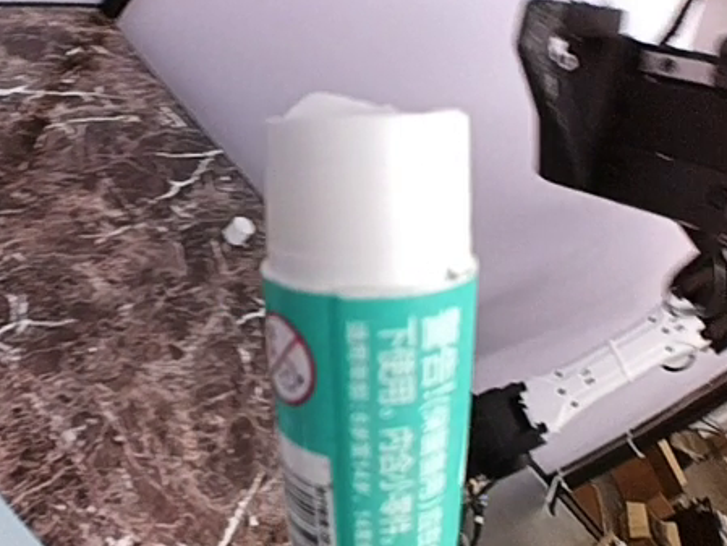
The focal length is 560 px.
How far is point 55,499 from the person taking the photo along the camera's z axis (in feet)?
0.964

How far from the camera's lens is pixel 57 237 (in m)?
0.418

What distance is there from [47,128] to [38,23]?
0.640ft

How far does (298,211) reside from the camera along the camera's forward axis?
5.2 centimetres

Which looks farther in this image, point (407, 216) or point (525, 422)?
point (525, 422)

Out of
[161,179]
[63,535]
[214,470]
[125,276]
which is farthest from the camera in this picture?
[161,179]

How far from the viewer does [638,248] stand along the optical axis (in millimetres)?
651

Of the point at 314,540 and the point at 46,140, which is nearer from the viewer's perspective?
the point at 314,540

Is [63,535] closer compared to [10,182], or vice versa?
[63,535]

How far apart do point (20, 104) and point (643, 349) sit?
65.5 centimetres

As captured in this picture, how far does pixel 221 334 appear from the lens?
0.502 m

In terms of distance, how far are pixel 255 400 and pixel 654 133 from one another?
1.325ft

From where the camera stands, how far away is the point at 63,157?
474mm

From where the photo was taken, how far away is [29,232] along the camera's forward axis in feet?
1.307

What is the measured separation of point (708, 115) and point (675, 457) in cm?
418.8

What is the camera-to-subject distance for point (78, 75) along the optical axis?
559mm

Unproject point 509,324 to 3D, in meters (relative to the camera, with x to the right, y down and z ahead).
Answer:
(0.199, 0.071, 0.740)

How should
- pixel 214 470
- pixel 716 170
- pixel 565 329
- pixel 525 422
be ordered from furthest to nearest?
pixel 565 329 → pixel 525 422 → pixel 214 470 → pixel 716 170

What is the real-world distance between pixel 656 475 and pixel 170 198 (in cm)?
367.1

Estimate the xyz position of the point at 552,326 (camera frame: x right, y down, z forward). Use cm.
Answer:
(25.6, 7.2, 72.2)

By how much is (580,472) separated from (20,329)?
771mm

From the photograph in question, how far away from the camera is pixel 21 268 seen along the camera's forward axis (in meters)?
0.374

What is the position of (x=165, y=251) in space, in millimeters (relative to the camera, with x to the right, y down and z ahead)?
(-190, -20, 512)
